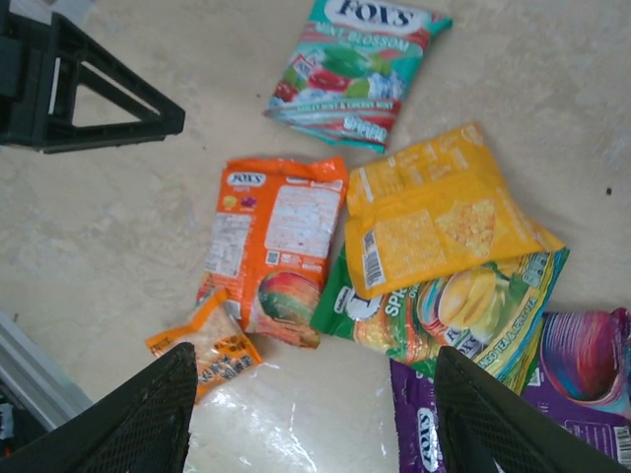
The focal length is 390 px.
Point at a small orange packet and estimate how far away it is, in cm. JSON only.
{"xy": [212, 350], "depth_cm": 34.7}
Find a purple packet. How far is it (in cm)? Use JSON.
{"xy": [582, 359], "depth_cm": 26.1}
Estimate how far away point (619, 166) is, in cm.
30.5
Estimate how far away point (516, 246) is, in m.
0.27
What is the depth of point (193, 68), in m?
0.46
